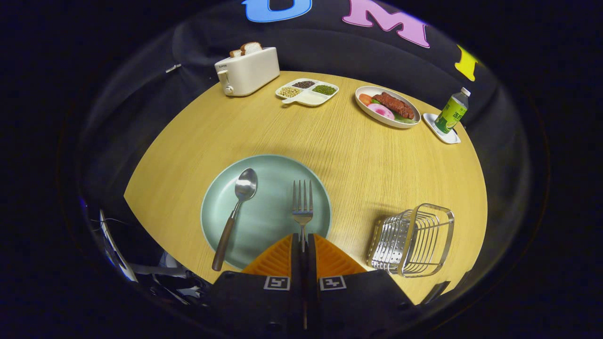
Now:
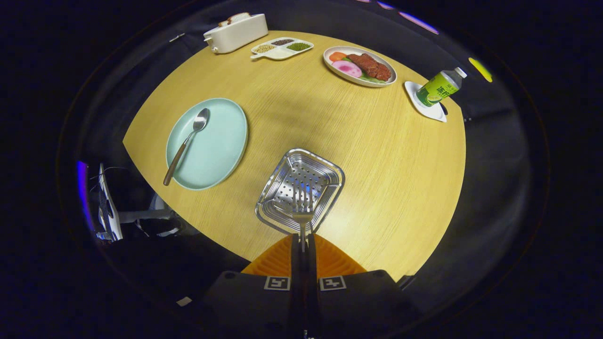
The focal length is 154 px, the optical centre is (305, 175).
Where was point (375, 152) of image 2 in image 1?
[435, 188]
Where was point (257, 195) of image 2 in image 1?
hidden
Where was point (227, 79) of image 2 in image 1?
[260, 130]
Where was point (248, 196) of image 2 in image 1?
hidden
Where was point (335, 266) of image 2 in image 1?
on the gripper
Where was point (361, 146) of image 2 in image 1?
[426, 187]
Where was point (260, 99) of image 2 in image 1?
[318, 154]
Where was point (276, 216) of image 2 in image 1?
hidden
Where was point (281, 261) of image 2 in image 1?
on the gripper
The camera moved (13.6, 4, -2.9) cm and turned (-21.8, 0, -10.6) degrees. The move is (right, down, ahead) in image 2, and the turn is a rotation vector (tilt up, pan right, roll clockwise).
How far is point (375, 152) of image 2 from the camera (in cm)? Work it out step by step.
Match in image 1: (435, 188)
Lens distortion: too large to triangulate
Depth ≈ 26.6 cm
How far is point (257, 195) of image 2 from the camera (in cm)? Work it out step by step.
Match in image 1: hidden, so can't triangulate
Depth ≈ 25.4 cm
